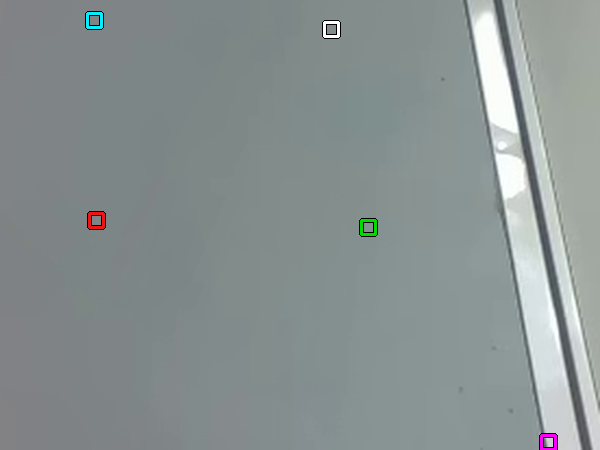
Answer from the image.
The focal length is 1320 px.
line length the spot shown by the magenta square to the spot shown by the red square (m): 0.151
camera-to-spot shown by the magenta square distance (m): 0.376
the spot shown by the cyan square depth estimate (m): 0.456
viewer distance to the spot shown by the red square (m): 0.412
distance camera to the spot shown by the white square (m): 0.458
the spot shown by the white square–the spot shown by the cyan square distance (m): 0.081
